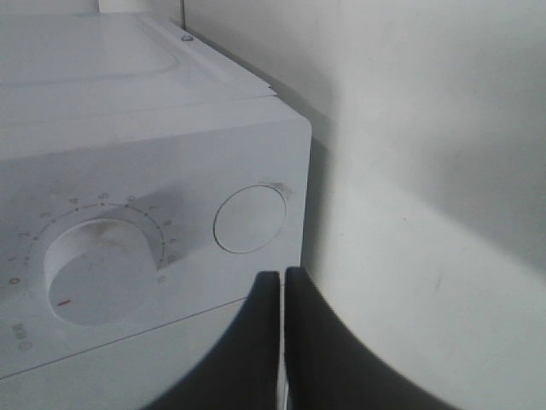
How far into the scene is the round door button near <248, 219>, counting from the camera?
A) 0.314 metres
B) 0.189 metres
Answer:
B) 0.189 metres
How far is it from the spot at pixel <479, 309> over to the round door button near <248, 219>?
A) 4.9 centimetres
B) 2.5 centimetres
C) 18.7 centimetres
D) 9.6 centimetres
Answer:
D) 9.6 centimetres
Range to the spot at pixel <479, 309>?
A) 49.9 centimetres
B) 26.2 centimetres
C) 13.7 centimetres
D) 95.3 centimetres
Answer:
C) 13.7 centimetres
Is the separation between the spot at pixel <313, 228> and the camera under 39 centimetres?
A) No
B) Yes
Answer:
B) Yes
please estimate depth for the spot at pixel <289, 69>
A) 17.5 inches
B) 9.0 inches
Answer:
B) 9.0 inches
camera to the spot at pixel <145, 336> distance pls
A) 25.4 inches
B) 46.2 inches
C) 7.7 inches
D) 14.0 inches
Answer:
C) 7.7 inches
